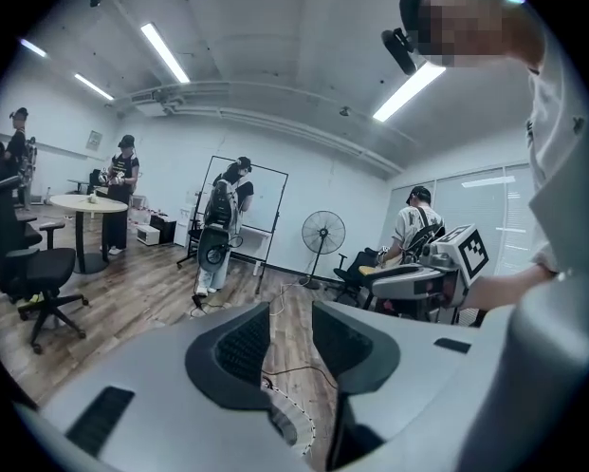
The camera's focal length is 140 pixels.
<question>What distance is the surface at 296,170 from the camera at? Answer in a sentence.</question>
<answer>The depth of the surface at 296,170 is 274.6 centimeters.</answer>
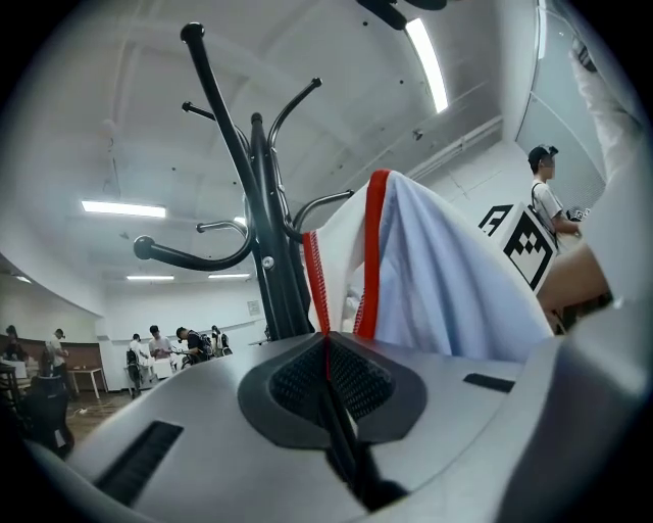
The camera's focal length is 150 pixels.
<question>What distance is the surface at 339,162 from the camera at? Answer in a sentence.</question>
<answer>The depth of the surface at 339,162 is 283.8 centimeters.</answer>
